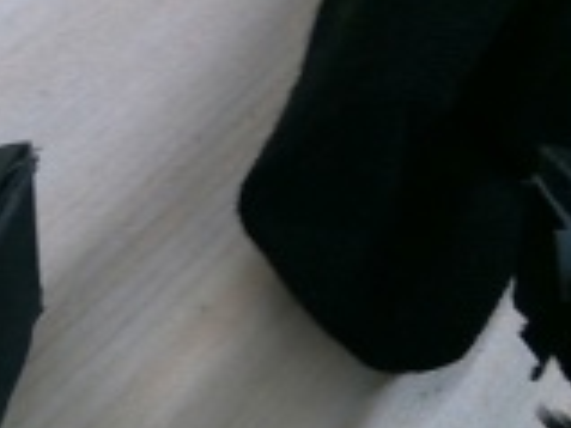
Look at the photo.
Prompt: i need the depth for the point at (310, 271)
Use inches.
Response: about 4.9 inches

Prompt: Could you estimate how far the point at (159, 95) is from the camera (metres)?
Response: about 0.135 metres

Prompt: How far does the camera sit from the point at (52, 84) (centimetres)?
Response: about 12.9 centimetres

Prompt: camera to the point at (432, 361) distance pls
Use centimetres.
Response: about 12.8 centimetres

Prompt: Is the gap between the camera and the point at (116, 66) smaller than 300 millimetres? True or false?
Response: true

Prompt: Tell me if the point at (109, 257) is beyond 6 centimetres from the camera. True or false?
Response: true

